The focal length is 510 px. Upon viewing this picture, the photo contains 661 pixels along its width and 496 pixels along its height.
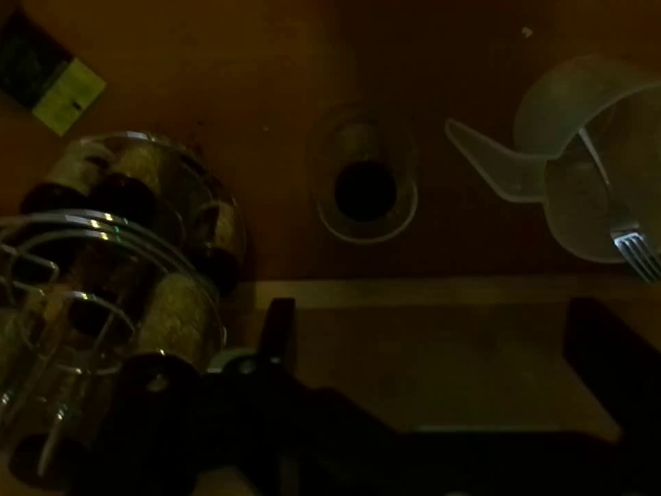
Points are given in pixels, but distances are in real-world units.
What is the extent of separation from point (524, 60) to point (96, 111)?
0.35 m

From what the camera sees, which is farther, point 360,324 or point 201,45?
point 360,324

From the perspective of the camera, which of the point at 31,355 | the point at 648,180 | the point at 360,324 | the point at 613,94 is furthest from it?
the point at 360,324

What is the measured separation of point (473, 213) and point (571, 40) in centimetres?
16.7

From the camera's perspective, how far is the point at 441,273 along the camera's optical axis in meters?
0.53

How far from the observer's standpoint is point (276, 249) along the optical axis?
51.1 centimetres

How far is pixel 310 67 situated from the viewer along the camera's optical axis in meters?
0.41

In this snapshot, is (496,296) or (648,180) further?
(496,296)

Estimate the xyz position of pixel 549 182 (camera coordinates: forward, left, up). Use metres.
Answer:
(0.346, -0.151, 0.045)

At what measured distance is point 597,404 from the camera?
1.325 feet

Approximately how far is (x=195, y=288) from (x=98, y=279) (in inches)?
2.61

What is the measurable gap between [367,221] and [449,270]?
185 mm

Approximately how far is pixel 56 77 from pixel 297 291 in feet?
0.93

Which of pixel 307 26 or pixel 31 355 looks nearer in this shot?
pixel 31 355

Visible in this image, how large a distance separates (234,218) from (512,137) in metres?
0.26

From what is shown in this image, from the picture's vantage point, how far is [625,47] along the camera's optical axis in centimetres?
40.1

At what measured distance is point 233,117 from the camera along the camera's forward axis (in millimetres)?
431

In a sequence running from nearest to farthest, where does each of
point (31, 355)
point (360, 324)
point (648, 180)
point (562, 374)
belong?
1. point (31, 355)
2. point (648, 180)
3. point (562, 374)
4. point (360, 324)

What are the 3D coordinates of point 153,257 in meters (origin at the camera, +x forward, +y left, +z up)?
(0.332, 0.115, -0.007)

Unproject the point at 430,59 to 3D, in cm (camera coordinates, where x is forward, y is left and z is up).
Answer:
(40.4, -8.0, 15.1)

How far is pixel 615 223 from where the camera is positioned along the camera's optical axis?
0.36 m

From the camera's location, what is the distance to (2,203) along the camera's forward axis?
477mm

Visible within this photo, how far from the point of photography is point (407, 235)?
0.50m
